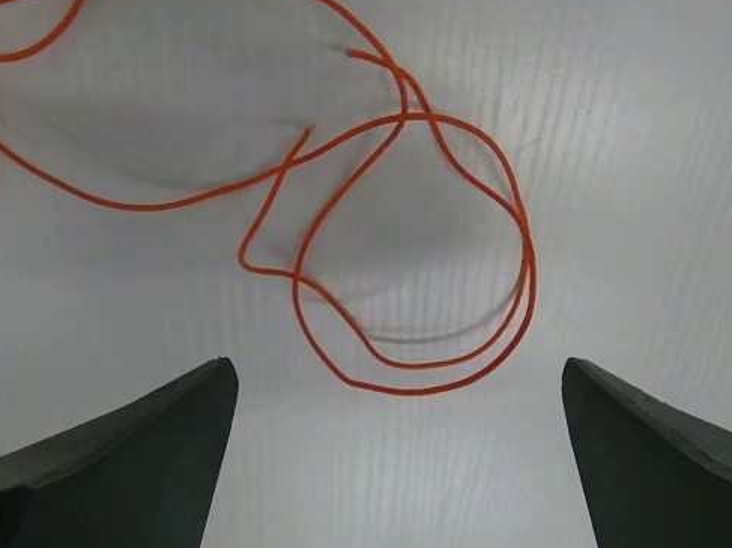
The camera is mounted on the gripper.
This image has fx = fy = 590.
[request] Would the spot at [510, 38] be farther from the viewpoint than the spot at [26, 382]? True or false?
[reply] False.
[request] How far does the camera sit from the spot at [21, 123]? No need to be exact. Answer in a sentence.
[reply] The camera is 17 centimetres from the spot at [21, 123].
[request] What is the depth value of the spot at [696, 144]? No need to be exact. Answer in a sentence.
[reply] The camera is 18 centimetres from the spot at [696, 144].
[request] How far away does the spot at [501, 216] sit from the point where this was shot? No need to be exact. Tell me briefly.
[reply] Roughly 18 centimetres from the viewpoint.
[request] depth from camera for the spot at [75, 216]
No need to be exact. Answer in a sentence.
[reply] The depth is 18 centimetres.
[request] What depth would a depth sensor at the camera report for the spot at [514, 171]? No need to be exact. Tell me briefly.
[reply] Looks like 18 centimetres.
